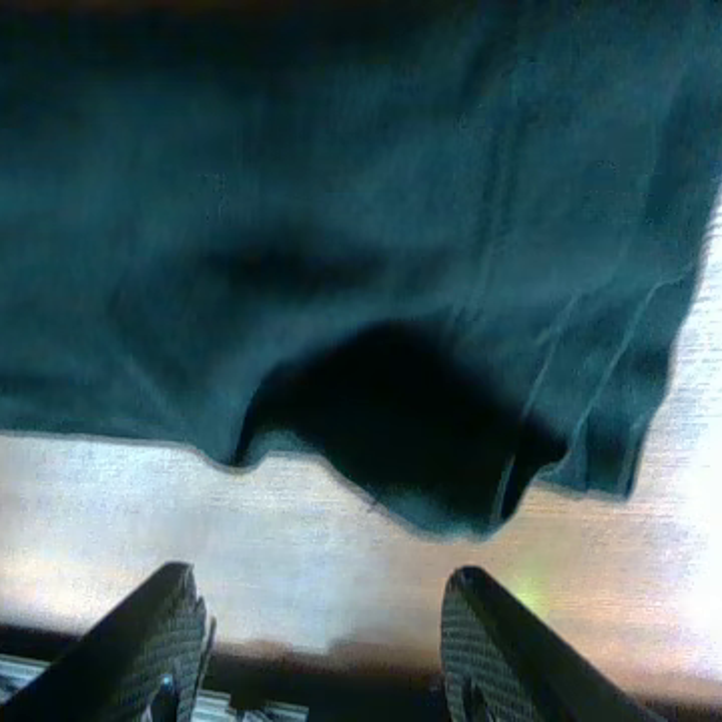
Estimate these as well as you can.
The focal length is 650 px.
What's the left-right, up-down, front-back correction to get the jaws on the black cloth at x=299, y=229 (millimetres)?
Left 4 mm, up 40 mm and forward 60 mm
